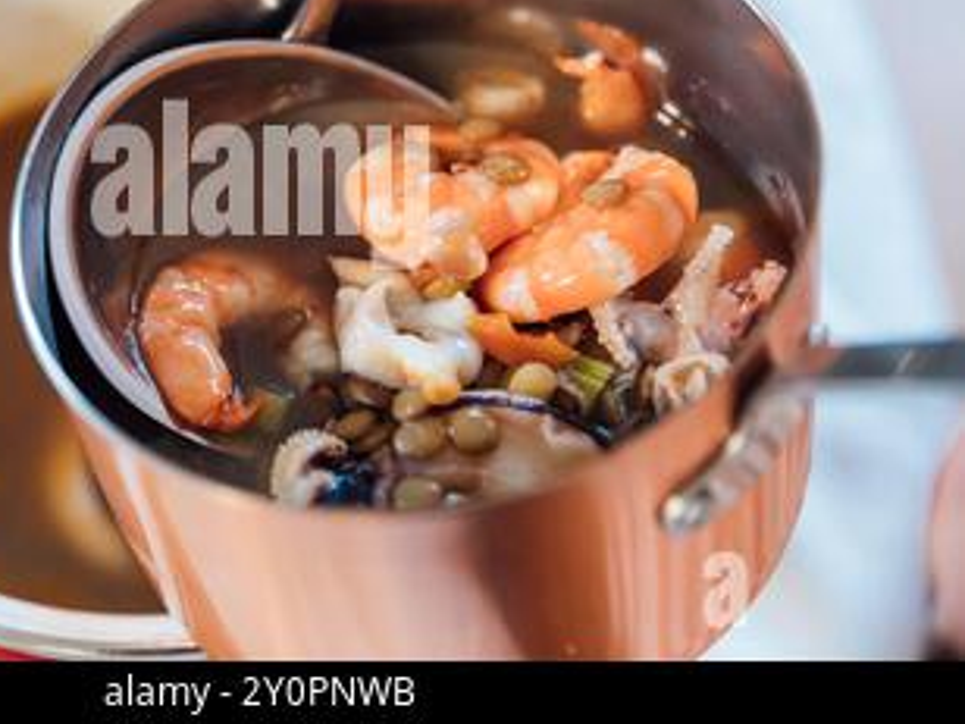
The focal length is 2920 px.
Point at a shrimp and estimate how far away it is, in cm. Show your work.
Position in the image: (449, 202)
Opposite edges: (349, 211), (556, 189)
Apparent size = √((556 - 349)² + (211 - 189)²) = 208 px
Actual size ≈ 4.3 cm
Distance from the camera = focal length × actual size / apparent size = 2920 × 4.3 / 208 = 60.4 cm
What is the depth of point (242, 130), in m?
0.63
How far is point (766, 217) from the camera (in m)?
0.59
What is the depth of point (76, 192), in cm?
58.6
